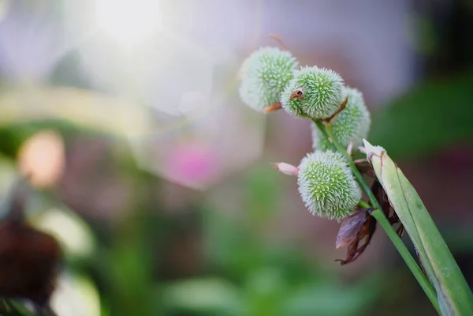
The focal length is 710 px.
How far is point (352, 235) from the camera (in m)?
0.26
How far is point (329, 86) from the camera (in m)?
0.26
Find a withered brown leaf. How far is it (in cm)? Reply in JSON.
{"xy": [355, 234], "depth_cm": 26.1}
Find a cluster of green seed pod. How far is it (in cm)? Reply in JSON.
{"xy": [315, 106], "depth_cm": 25.8}
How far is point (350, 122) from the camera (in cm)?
27.7
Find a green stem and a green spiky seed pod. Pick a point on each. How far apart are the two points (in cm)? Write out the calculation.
Green stem: pixel (383, 218), depth: about 25.1 cm
Green spiky seed pod: pixel (328, 185), depth: about 25.4 cm
Difference in the image plane: about 2.2 cm
Depth difference = 25.4 - 25.1 = 0.3 cm
Straight-line distance = sqrt(difference in the image plane^2 + depth difference^2) = sqrt(2.2^2 + 0.3^2) = 2.2 cm
